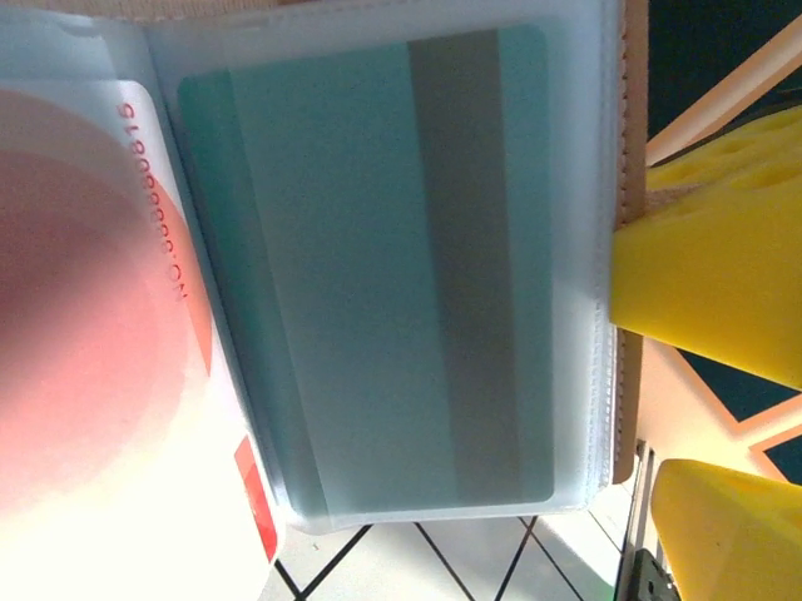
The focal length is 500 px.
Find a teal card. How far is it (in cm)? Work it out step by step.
Location: (375, 262)
Edges: (223, 307), (551, 260)
Apparent span = √((551 - 223)² + (307 - 260)²) = 331 px
Physical span ≈ 5.7 cm
Depth = focal length · physical span / apparent span = 500 · 5.7 / 331 = 8.6 cm
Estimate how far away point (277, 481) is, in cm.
10.2
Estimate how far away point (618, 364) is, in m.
0.093
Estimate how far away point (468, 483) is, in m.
0.099
